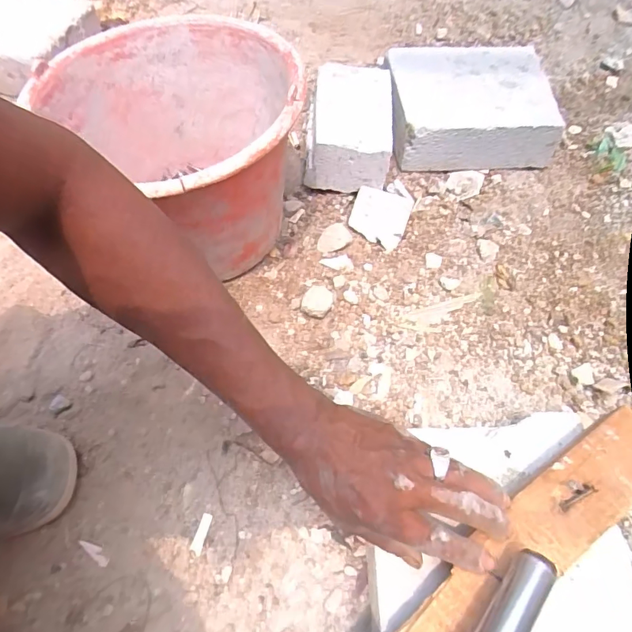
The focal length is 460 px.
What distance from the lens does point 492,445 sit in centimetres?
41.1

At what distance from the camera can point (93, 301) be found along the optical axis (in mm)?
297

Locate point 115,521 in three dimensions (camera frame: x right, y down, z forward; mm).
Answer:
(-195, 200, 441)

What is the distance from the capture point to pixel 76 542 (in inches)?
16.63

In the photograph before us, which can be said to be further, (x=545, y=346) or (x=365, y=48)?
(x=365, y=48)

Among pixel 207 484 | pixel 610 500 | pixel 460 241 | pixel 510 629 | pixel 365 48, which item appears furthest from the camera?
pixel 365 48

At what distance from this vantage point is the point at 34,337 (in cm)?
53.0

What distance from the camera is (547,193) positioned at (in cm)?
64.8

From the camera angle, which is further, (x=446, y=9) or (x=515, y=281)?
(x=446, y=9)

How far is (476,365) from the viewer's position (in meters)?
0.521

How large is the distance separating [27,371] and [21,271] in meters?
0.139

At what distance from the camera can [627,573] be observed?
1.221ft

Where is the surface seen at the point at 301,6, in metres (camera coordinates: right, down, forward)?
(-0.029, -0.610, 0.915)

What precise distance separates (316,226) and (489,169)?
265mm

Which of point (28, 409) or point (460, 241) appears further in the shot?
point (460, 241)

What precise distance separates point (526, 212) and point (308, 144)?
312 mm

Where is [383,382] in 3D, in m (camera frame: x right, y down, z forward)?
(0.075, 0.074, 0.515)

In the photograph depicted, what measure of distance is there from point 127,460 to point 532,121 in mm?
636

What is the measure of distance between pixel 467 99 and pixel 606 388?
406 millimetres

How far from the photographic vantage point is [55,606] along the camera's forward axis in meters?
0.402

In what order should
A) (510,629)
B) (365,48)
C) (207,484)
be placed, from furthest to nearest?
(365,48), (207,484), (510,629)

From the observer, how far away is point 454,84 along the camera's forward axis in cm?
64.6

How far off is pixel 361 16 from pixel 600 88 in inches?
16.88
